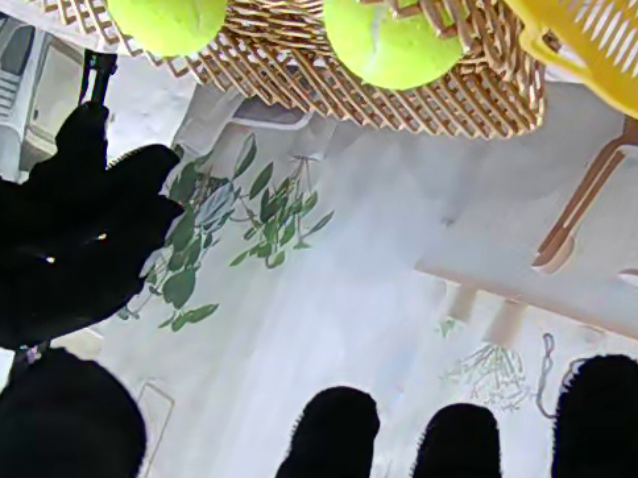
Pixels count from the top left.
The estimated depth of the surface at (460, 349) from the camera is 30 inches.
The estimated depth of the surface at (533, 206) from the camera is 30 inches.
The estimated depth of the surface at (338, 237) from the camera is 36 inches.
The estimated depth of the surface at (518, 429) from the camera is 27 inches.
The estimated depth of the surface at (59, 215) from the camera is 11 inches.
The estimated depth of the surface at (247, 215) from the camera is 41 inches.
